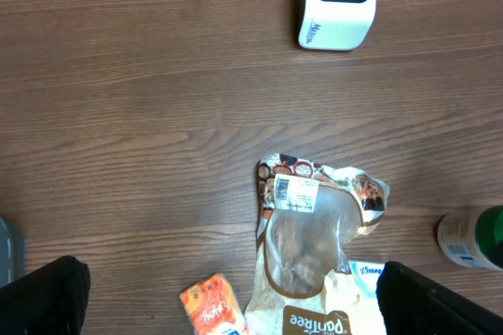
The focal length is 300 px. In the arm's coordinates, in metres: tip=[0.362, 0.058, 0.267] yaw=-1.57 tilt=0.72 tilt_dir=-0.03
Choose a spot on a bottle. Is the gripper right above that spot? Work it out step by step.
Bottle: pixel (482, 233)
Spot straight below the gripper: (221, 256)
Error right in the image ≈ 0.262 m
Error up in the image ≈ 0.027 m
Image right, in the arm's axes = (cos(yaw), sin(yaw)) = (cos(-1.57), sin(-1.57)) = (0.001, -1.000)
Image up, in the arm's axes = (-sin(yaw), cos(yaw)) = (1.000, 0.001)
Move = error right × image right + error up × image up = 0.262 × (0.001, -1.000) + 0.027 × (1.000, 0.001) = (0.027, -0.262) m
Goal = tip + move = (0.362, 0.058) + (0.027, -0.262) = (0.389, -0.204) m
Distance to move = √(0.027² + (-0.262)²) = 0.263 m
Lined up (within 0.02 m)? 0.263 ≥ 0.02, so no
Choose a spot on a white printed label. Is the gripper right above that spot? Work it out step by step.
White printed label: pixel (295, 189)
Spot straight below the gripper: (221, 256)
Error right in the image ≈ 0.078 m
Error up in the image ≈ 0.072 m
Image right, in the arm's axes = (cos(yaw), sin(yaw)) = (cos(-1.57), sin(-1.57)) = (0.001, -1.000)
Image up, in the arm's axes = (-sin(yaw), cos(yaw)) = (1.000, 0.001)
Move = error right × image right + error up × image up = 0.078 × (0.001, -1.000) + 0.072 × (1.000, 0.001) = (0.072, -0.078) m
Goal = tip + move = (0.362, 0.058) + (0.072, -0.078) = (0.434, -0.020) m
Distance to move = √(0.072² + (-0.078)²) = 0.106 m
Lined up (within 0.02 m)? 0.106 ≥ 0.02, so no
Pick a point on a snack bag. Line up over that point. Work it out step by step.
Snack bag: pixel (322, 206)
Spot straight below the gripper: (221, 256)
Error right in the image ≈ 0.103 m
Error up in the image ≈ 0.053 m
Image right, in the arm's axes = (cos(yaw), sin(yaw)) = (cos(-1.57), sin(-1.57)) = (0.001, -1.000)
Image up, in the arm's axes = (-sin(yaw), cos(yaw)) = (1.000, 0.001)
Move = error right × image right + error up × image up = 0.103 × (0.001, -1.000) + 0.053 × (1.000, 0.001) = (0.053, -0.103) m
Goal = tip + move = (0.362, 0.058) + (0.053, -0.103) = (0.415, -0.045) m
Distance to move = √(0.053² + (-0.103)²) = 0.116 m
Already lined up (within 0.02 m)? 0.116 ≥ 0.02, so no
